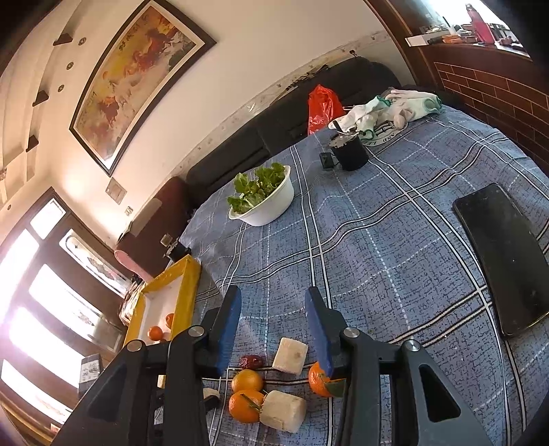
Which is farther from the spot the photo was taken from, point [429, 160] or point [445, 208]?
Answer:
Point [429, 160].
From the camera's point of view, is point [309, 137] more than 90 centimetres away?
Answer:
Nope.
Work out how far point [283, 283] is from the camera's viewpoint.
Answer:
Around 27.4 centimetres.
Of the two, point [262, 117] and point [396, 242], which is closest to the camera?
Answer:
Point [396, 242].
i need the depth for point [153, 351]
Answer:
Around 6.6 centimetres.
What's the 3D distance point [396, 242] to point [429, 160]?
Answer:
Around 14.9 centimetres.
